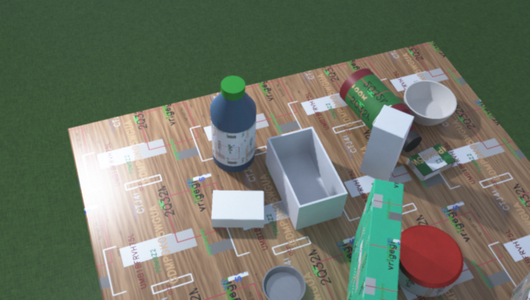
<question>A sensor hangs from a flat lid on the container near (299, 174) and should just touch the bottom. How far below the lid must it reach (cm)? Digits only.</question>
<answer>5.3</answer>
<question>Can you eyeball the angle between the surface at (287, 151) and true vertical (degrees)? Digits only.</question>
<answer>0</answer>
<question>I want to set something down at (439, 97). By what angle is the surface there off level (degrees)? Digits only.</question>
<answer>65</answer>
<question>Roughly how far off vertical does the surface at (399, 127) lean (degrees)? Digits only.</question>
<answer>90</answer>
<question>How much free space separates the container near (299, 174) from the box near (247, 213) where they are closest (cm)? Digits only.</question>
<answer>2.4</answer>
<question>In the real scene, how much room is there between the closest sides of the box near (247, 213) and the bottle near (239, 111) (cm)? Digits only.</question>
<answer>4.4</answer>
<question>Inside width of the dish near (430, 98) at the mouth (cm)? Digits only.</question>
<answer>7.5</answer>
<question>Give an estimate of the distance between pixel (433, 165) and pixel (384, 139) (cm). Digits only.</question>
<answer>11.3</answer>
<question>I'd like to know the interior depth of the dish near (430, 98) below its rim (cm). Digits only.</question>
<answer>2.8</answer>
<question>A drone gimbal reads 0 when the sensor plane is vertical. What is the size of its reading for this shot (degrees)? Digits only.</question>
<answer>53</answer>
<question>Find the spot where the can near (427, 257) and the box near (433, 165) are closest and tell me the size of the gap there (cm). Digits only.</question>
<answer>8.9</answer>
